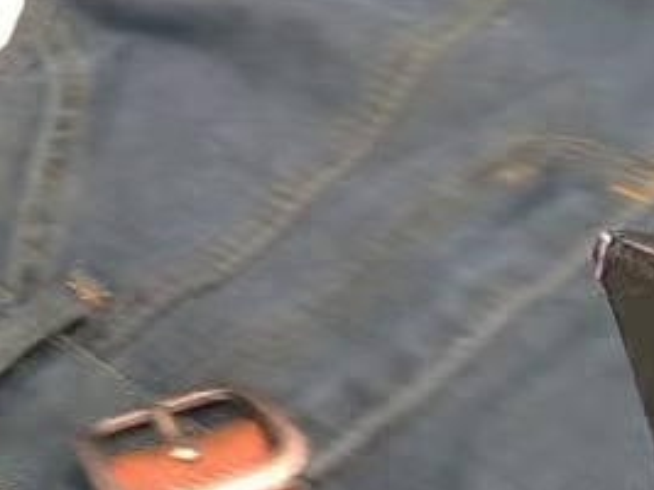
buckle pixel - 187,452
